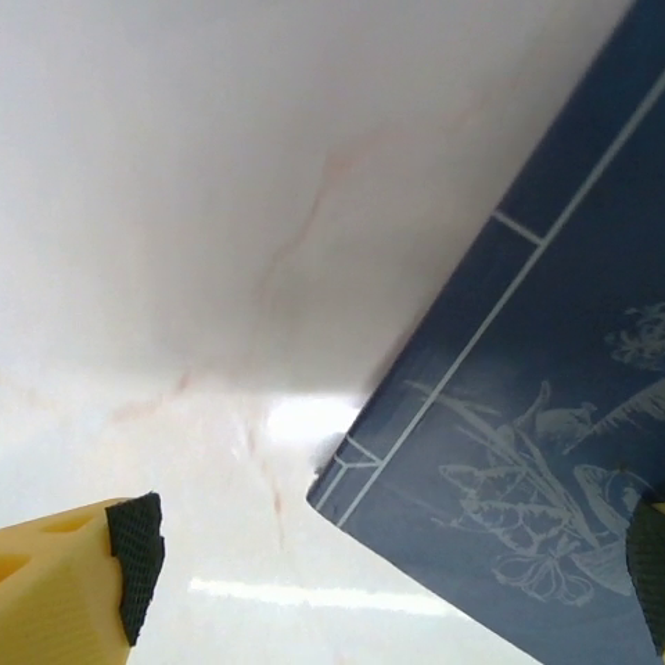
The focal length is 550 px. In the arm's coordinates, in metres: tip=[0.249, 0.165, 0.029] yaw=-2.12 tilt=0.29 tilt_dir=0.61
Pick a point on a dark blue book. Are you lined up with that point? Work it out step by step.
Dark blue book: pixel (628, 342)
Where the gripper would land: (417, 476)
Error right in the picture ≈ 0.034 m
Error up in the picture ≈ 0.033 m
Picture right, in the arm's axes = (cos(yaw), sin(yaw)) = (cos(-2.12), sin(-2.12)) = (-0.522, -0.853)
Picture up, in the arm's axes = (-sin(yaw), cos(yaw)) = (0.853, -0.522)
Move = error right × picture right + error up × picture up = 0.034 × (-0.522, -0.853) + 0.033 × (0.853, -0.522) = (0.010, -0.046) m
New position = tip + move = (0.249, 0.165) + (0.010, -0.046) = (0.259, 0.119) m
Length of the move = √(0.010² + (-0.046)²) = 0.047 m
Lined up (within 0.02 m)? 0.047 ≥ 0.02, so no
